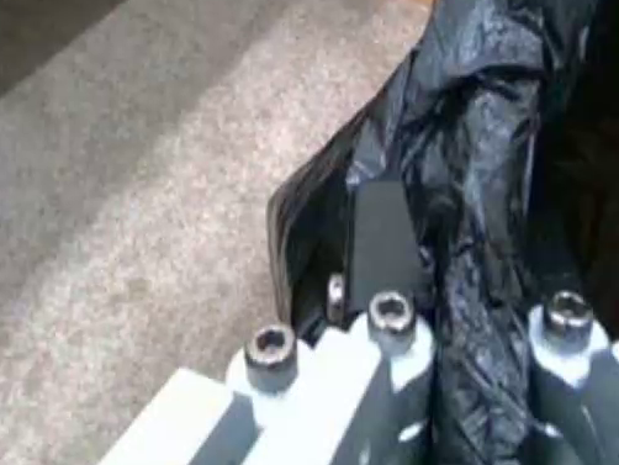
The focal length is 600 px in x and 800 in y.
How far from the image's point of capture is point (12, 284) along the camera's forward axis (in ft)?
1.62

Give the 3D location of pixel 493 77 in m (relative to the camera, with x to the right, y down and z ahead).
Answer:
(0.036, -0.023, 0.114)

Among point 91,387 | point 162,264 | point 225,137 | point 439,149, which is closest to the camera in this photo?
point 439,149

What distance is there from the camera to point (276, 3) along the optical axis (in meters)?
0.72

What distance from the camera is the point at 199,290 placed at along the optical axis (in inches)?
19.70

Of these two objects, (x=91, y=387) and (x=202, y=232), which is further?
(x=202, y=232)

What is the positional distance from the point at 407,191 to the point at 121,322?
400 mm

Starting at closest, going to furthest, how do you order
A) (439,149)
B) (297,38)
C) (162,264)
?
(439,149) → (162,264) → (297,38)

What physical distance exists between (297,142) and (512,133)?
1.619 ft

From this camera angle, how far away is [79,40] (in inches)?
25.96

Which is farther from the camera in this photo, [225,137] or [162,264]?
[225,137]

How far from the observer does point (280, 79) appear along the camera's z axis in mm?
647

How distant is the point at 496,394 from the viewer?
0.10m

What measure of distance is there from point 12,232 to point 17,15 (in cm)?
24.7

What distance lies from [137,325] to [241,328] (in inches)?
3.04

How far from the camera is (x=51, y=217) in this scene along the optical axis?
0.53 metres

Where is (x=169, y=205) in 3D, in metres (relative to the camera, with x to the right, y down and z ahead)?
(-0.120, -0.019, 0.545)

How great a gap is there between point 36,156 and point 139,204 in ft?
0.34

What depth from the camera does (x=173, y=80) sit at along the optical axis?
0.64 m

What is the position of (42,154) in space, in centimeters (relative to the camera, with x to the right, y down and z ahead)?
(-23.7, -5.4, 56.8)

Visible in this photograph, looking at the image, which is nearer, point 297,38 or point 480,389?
point 480,389

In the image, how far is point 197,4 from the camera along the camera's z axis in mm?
713

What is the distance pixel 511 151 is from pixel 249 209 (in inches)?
17.72
